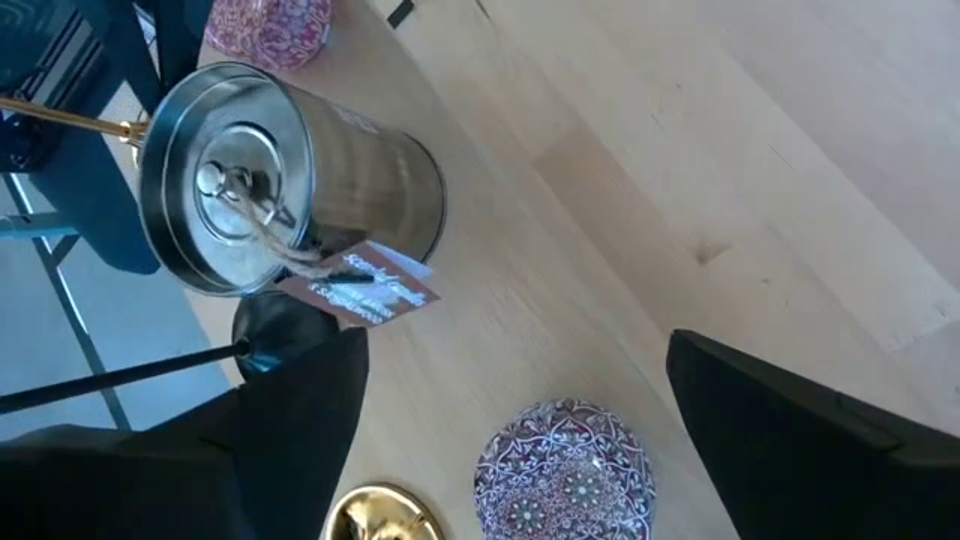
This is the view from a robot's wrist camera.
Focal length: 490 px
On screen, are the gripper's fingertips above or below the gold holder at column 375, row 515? Above.
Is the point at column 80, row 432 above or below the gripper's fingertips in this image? Below.
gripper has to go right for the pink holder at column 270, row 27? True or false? False.
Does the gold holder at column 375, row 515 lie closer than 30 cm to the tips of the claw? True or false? True.
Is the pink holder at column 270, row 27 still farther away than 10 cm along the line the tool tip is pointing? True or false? True.
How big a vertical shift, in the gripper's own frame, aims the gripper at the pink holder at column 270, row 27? Up by 8.1 cm.
